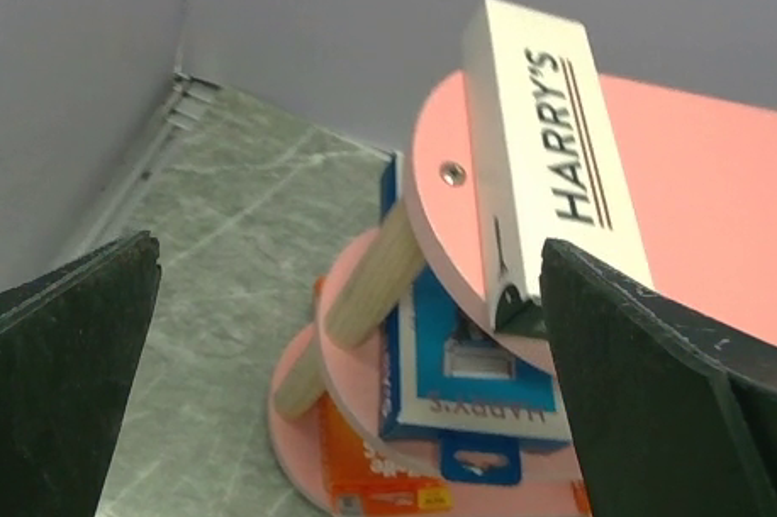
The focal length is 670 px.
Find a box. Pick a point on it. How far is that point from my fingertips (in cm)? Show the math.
Where the fingertips would meet: at (347, 251), depth: about 14.9 cm
Box: at (543, 150), depth: about 27.4 cm
Ahead = object depth - fingertip depth = 27.4 - 14.9 = 12.5 cm
Right of the fingertips: about 7.6 cm
Down from the fingertips: about -2.7 cm
Total distance = sqrt(ahead^2 + right^2 + down^2) = sqrt(12.5^2 + 7.6^2 + (-2.7)^2) = 14.9 cm
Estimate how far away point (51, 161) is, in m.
0.521
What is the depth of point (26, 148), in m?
0.470
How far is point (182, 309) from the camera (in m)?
0.597
